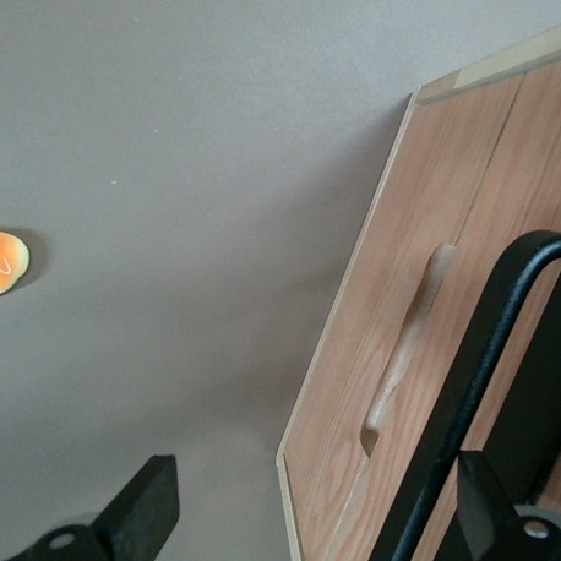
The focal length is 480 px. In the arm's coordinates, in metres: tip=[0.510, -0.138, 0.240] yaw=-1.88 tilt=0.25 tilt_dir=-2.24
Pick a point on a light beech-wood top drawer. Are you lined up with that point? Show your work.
Light beech-wood top drawer: at (444, 339)
Where the gripper would land: (264, 283)
Offset right in the picture ≈ 0.070 m
Offset up in the picture ≈ 0.012 m (as if seen from straight overhead; perspective puts the point's pixel below the landing spot)
Picture right, in the arm's axes = (cos(yaw), sin(yaw)) = (cos(-1.88), sin(-1.88)) = (-0.304, -0.953)
Picture up, in the arm's axes = (-sin(yaw), cos(yaw)) = (0.953, -0.304)
Move = offset right × picture right + offset up × picture up = 0.070 × (-0.304, -0.953) + 0.012 × (0.953, -0.304) = (-0.010, -0.070) m
Target = tip + move = (0.510, -0.138) + (-0.010, -0.070) = (0.500, -0.208) m
Distance to move = √((-0.010)² + (-0.070)²) = 0.071 m
Lined up (within 0.02 m)? 0.071 ≥ 0.02, so no
